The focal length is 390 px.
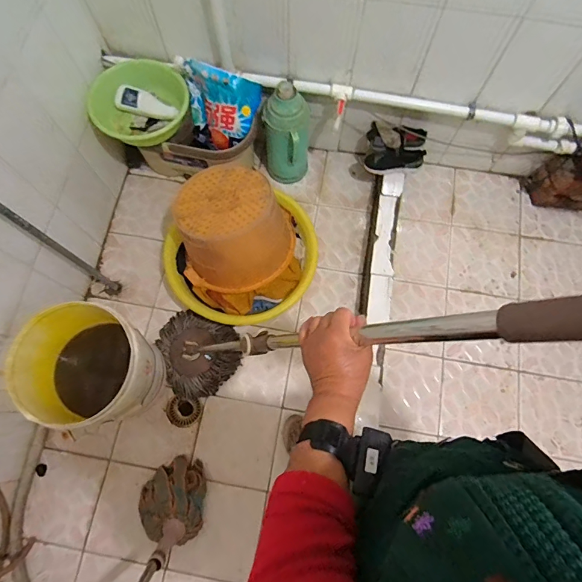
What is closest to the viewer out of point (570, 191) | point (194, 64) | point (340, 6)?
point (340, 6)

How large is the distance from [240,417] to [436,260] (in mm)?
857

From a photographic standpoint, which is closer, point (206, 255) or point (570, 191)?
point (206, 255)

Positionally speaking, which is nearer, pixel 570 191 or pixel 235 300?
pixel 235 300

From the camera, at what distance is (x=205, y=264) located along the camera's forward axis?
1.128 meters

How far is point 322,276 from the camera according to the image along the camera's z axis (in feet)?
4.489

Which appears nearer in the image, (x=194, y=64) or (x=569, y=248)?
(x=194, y=64)

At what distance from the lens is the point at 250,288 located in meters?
1.159

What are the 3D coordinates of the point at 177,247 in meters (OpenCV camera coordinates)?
(-0.367, -0.138, 1.259)

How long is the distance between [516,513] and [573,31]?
1197 mm

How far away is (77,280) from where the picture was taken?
126.8cm

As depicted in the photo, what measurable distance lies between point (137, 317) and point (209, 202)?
0.494 m

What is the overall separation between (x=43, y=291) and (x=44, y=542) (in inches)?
28.42

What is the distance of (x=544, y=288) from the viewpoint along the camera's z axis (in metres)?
1.366

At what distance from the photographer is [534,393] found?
1.238m

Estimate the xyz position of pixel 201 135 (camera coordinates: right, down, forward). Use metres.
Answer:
(-0.307, -0.529, 1.346)

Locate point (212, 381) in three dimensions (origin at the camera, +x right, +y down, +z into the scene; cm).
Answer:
(-25.4, 29.3, 124.7)

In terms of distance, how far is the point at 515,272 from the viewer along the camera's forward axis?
1372mm

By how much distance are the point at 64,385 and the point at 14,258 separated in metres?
0.512

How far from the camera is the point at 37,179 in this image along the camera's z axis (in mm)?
1029

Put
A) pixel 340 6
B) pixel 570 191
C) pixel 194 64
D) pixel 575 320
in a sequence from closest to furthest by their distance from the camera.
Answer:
pixel 575 320 < pixel 340 6 < pixel 194 64 < pixel 570 191

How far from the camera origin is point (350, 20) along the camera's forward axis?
3.432ft

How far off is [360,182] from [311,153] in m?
0.219
